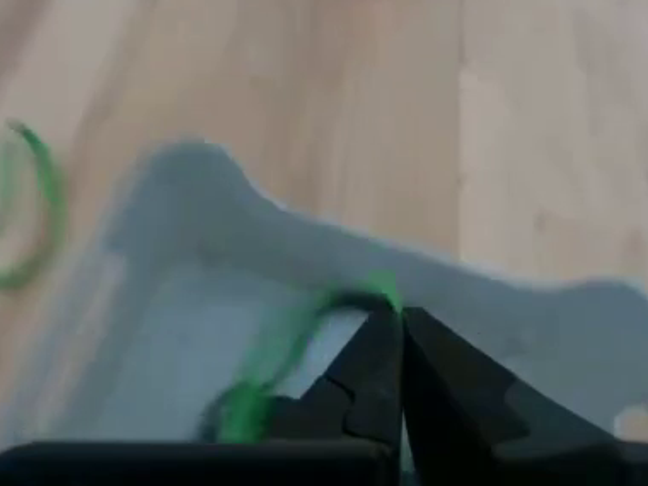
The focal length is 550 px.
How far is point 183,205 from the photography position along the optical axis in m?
0.205

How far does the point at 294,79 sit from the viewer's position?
30.5 cm

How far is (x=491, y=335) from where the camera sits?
243 mm

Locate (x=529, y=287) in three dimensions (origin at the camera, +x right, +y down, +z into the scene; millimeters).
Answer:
(81, 18, 215)

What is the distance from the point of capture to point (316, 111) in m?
0.298

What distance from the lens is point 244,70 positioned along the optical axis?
299 mm

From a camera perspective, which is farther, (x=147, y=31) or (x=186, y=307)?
(x=147, y=31)

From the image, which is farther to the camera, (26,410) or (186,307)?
(186,307)

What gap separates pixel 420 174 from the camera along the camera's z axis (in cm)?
29.6

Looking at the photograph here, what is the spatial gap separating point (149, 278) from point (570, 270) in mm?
215

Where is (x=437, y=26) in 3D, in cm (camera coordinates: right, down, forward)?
(7.4, -14.2, 35.4)

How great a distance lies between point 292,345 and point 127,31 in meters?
0.188

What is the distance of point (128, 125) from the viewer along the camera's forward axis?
0.872ft

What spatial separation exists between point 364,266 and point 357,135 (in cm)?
10.0

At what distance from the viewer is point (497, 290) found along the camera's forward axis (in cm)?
21.9

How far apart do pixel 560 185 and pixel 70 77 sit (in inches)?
10.67

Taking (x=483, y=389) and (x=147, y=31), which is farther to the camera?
(x=147, y=31)
